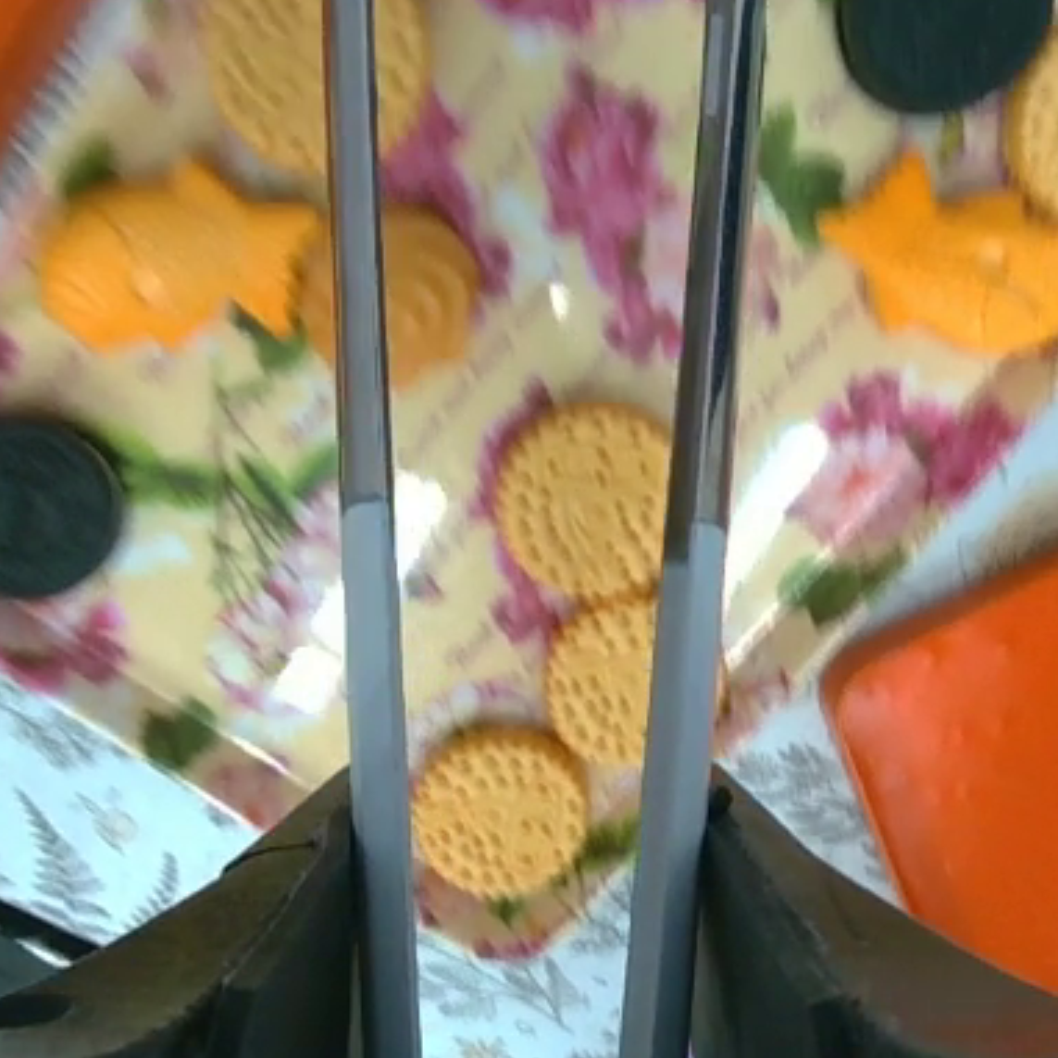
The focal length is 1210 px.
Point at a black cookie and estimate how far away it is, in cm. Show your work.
Pixel: (939, 18)
Endpoints: (837, 37), (1045, 37)
Size in the image = 1045 − 837 = 208 px
Real size ≈ 4.5 cm
Distance from the camera = focal length × real size ÷ size in the image = 1210 × 4.5 ÷ 208 = 26.2 cm
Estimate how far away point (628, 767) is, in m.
0.33
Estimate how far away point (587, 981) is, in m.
0.36
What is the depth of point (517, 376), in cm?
28.8
